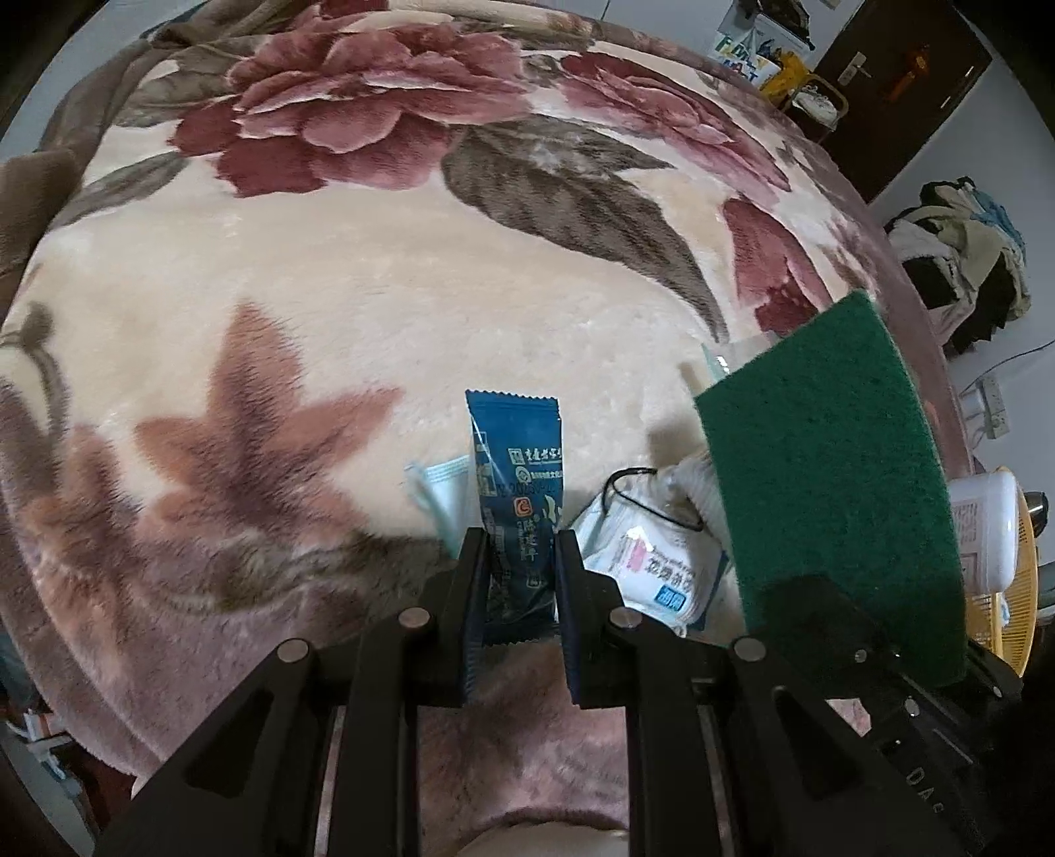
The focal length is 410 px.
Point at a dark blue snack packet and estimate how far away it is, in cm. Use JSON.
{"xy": [514, 430], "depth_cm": 11.9}
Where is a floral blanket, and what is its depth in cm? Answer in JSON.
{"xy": [331, 218], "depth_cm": 24.6}
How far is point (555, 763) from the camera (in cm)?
16.1
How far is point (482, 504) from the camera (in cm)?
11.7
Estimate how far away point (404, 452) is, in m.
0.202
